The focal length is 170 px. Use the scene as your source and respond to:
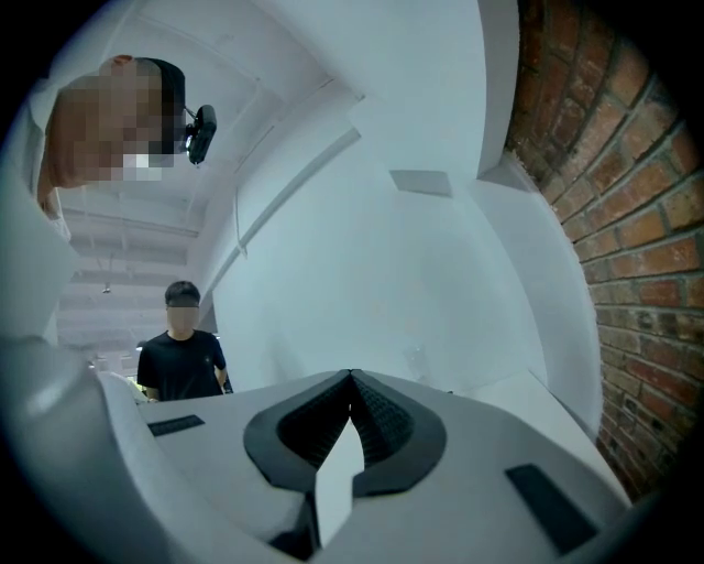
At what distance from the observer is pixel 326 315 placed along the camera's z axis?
2.720 ft

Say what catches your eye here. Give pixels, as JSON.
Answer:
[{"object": "person", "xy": [182, 362]}]

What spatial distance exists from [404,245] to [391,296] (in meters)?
0.22

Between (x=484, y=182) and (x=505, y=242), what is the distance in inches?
7.76

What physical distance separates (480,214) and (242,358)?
1843 millimetres

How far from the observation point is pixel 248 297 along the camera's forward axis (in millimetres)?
1218

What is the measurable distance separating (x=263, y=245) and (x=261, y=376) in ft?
3.33

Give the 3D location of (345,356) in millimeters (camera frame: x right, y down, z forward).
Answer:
(-34, 354, 763)

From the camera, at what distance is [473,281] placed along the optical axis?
0.53 metres

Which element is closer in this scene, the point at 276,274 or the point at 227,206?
the point at 276,274

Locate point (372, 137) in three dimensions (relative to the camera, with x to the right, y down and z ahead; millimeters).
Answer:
(85, -638, 590)

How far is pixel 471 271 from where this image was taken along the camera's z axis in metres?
0.53

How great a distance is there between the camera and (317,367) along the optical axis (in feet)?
2.77

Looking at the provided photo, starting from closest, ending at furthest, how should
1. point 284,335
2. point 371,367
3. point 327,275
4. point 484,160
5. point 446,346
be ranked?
point 484,160 → point 446,346 → point 371,367 → point 327,275 → point 284,335

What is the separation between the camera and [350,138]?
2.598ft

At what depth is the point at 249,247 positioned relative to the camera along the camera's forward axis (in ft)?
4.10

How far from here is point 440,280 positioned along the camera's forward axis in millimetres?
585

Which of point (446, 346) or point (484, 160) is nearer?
point (484, 160)
